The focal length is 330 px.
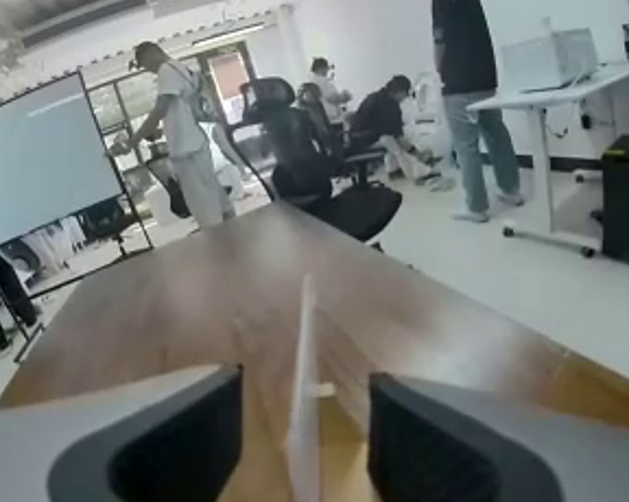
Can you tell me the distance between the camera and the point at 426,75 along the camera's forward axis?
3091 mm

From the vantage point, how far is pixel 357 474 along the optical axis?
21.1 centimetres

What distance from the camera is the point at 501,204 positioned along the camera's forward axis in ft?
7.181

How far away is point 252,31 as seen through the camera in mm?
4600

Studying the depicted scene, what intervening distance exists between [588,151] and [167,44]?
5.594 meters

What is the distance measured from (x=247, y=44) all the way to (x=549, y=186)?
4999mm

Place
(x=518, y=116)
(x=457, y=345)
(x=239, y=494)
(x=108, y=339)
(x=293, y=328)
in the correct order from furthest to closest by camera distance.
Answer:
(x=518, y=116), (x=108, y=339), (x=293, y=328), (x=457, y=345), (x=239, y=494)

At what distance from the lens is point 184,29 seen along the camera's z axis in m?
4.318

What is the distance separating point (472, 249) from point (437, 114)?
1980 millimetres

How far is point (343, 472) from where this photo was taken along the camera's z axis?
0.215 m

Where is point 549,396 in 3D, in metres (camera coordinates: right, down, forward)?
(0.171, 0.111, 0.211)

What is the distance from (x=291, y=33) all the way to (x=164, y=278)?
548.4 centimetres

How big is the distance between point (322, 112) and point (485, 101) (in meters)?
1.493

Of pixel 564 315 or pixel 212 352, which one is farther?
pixel 564 315

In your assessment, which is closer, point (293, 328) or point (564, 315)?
point (293, 328)

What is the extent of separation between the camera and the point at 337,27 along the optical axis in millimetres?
4189

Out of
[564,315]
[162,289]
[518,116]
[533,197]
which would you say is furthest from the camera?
[518,116]

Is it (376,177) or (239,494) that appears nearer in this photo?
(239,494)

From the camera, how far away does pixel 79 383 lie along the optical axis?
15.08 inches

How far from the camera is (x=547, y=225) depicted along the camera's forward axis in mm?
1539

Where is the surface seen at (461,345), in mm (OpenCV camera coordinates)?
(132, 88, 286)

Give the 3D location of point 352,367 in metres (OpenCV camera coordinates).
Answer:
(0.036, 0.110, 0.306)

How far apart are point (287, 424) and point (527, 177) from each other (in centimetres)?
289.5
